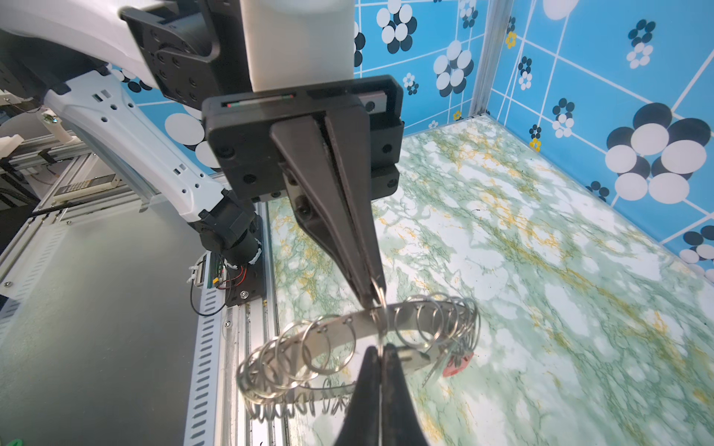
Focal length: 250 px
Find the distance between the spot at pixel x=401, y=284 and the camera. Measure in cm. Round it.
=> 46 cm
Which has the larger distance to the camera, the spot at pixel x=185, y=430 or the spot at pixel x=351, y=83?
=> the spot at pixel x=185, y=430
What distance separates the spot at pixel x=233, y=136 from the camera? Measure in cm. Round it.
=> 11 cm
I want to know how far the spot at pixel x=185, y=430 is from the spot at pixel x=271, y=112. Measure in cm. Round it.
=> 45 cm
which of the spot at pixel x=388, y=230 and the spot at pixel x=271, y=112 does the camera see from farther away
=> the spot at pixel x=388, y=230
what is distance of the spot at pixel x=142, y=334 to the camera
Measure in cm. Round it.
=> 43 cm
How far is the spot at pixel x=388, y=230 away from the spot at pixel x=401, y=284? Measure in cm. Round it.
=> 12 cm
